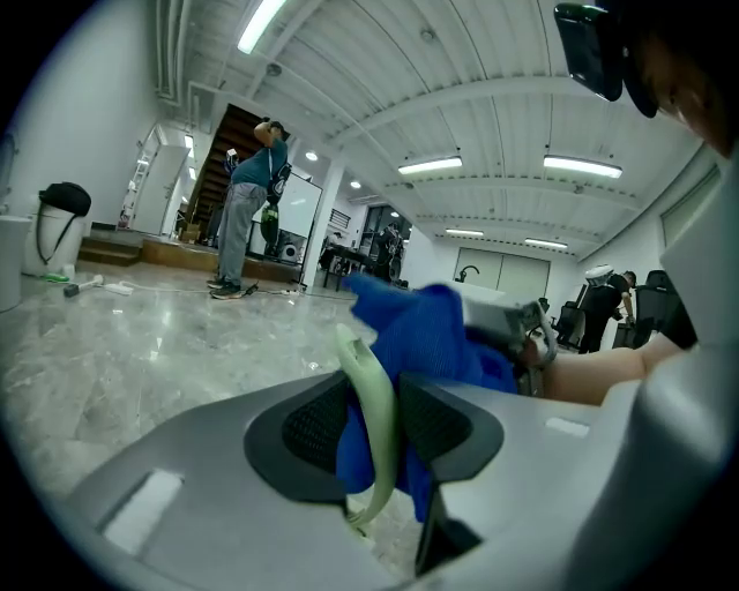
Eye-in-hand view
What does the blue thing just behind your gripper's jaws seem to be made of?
It seems to be made of fabric, like a cloth or a knitted glove.

From the camera, how far is the person at (249, 208) in metres? Use a full sentence.
The person at (249, 208) is at a depth of 1.16 m.

Which one's further back, the point at (427, 236) or the point at (217, 350)? Use a full sentence.
Of the point at (427, 236) and the point at (217, 350), the camera is farther from the point at (427, 236).

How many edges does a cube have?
Twelve edges

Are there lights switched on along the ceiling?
Yes, several ceiling lights are on.

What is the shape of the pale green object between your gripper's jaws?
It is long and slightly curved, tapering towards its lower end.

